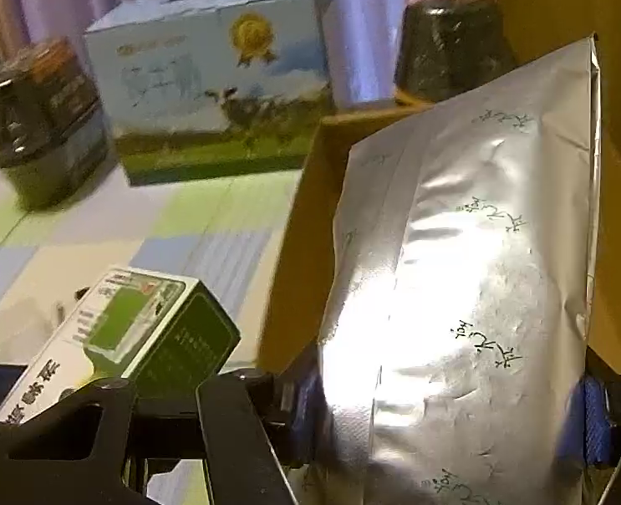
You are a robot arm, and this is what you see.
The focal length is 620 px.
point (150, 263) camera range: 61 cm
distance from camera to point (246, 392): 10 cm
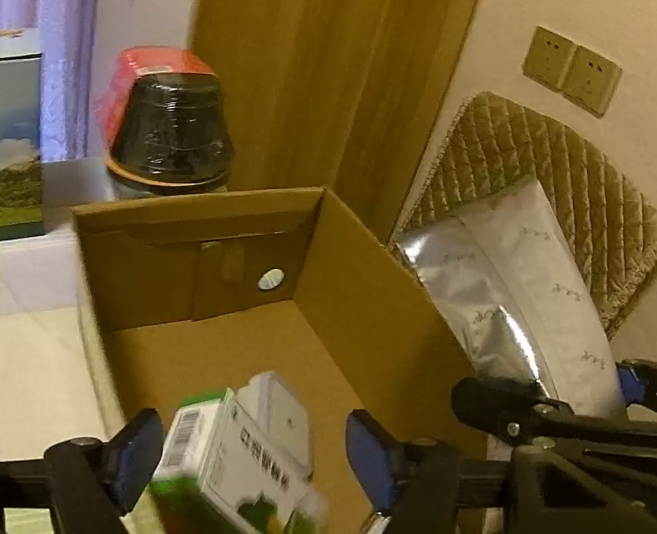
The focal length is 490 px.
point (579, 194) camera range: 64 cm
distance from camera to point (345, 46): 70 cm
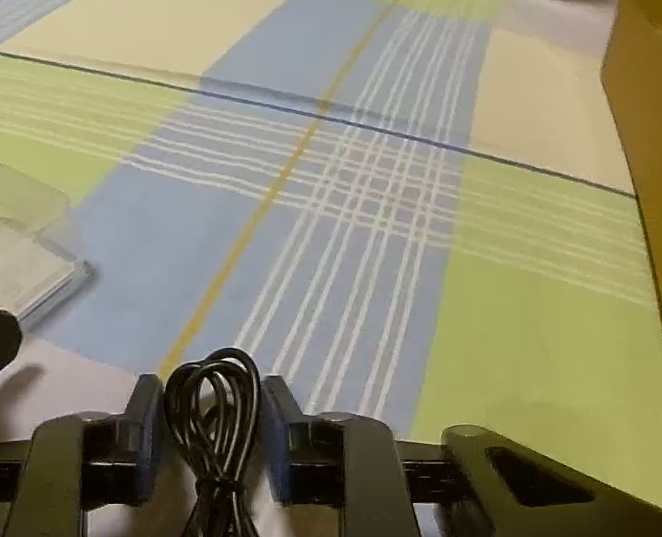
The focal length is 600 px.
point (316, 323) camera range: 20 cm
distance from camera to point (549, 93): 34 cm
